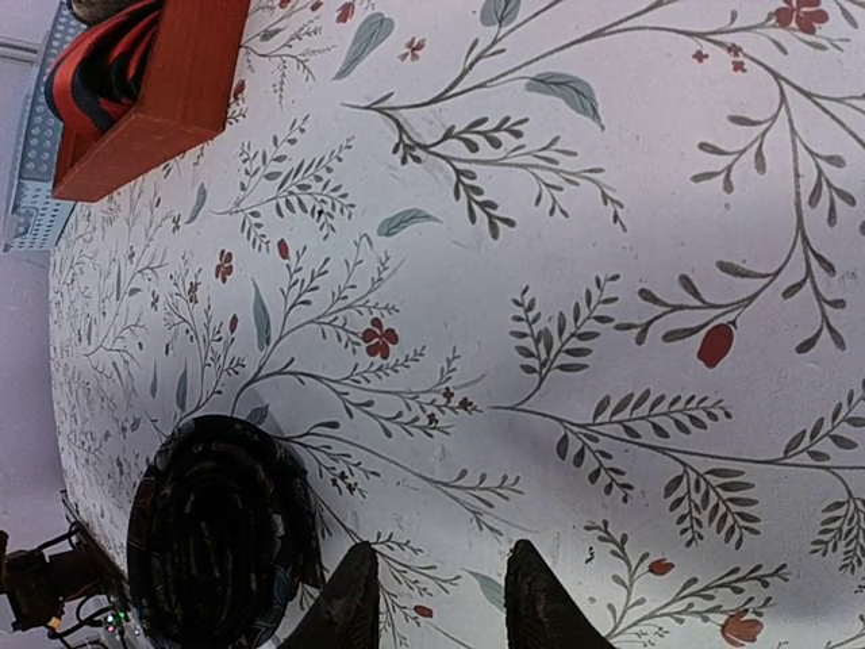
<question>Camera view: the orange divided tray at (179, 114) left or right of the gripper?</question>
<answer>left</answer>
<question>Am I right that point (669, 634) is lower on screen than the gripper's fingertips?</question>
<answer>yes</answer>
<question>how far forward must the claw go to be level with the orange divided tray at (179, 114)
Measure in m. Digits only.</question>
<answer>0.151</answer>
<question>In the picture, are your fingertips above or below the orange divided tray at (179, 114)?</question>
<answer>below</answer>
